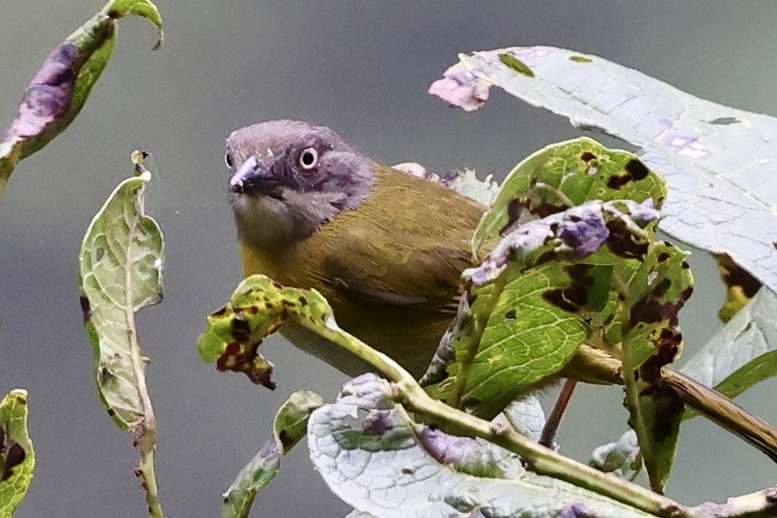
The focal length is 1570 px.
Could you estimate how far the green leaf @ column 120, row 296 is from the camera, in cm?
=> Somewhere near 34.1 centimeters.
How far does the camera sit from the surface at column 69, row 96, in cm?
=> Roughly 32.7 centimeters.
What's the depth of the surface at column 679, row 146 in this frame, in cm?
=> About 34.3 centimeters.
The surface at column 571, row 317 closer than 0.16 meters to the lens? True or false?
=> false
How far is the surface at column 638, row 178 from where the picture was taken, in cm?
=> Around 30.7 centimeters.
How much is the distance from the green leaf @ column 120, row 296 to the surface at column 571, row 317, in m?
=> They're about 0.098 meters apart.
